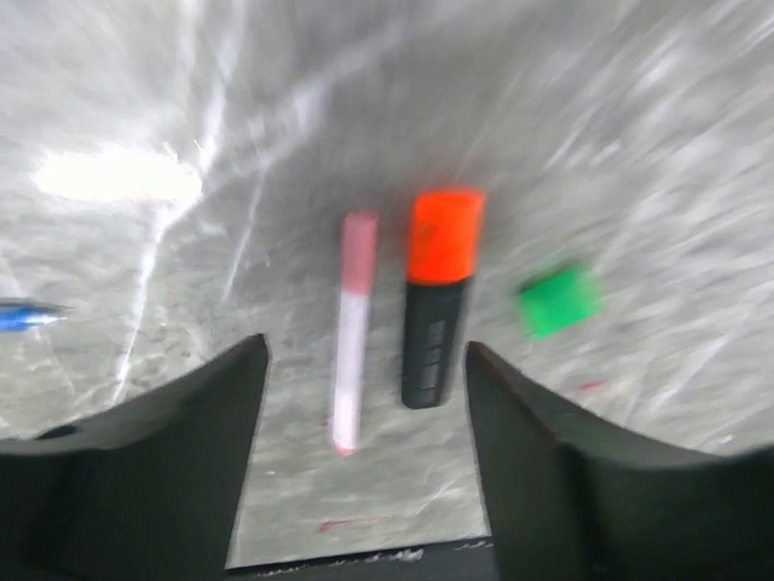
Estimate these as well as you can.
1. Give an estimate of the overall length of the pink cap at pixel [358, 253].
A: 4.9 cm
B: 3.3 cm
B: 3.3 cm
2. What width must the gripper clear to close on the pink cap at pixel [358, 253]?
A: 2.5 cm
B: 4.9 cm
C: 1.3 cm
C: 1.3 cm
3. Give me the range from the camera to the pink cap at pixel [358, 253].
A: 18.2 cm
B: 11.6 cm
A: 18.2 cm
